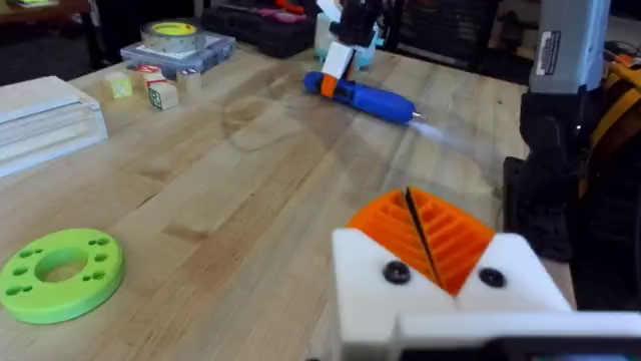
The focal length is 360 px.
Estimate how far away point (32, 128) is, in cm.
43.2
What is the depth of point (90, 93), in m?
0.58
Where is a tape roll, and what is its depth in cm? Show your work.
Pixel: (170, 36)
Endpoints: (142, 37), (203, 37)
Apparent span = 203 - 142 = 61 px
Real span: about 10.6 cm
Depth = focal length * real span / apparent span = 360 * 10.6 / 61 = 62.6 cm
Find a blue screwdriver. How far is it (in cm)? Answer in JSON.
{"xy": [382, 103], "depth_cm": 60.6}
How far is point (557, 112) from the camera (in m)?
0.40
